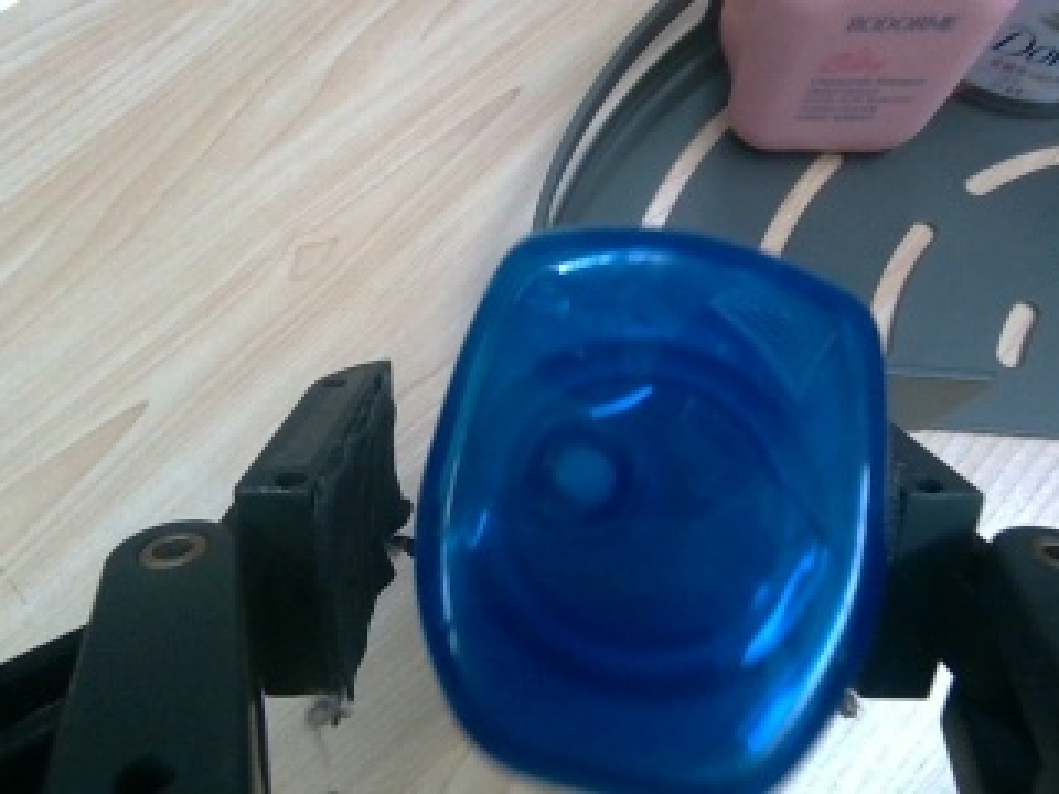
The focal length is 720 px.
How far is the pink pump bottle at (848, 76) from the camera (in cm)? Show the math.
True span: about 6.8 cm
Endpoints: (733, 76), (964, 76)
Span in pixels = 964 - 733 = 231 px
Depth = focal length * true span / span in pixels = 720 * 6.8 / 231 = 21.2 cm
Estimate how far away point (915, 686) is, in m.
0.083
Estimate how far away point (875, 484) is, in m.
0.077
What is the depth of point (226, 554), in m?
0.070
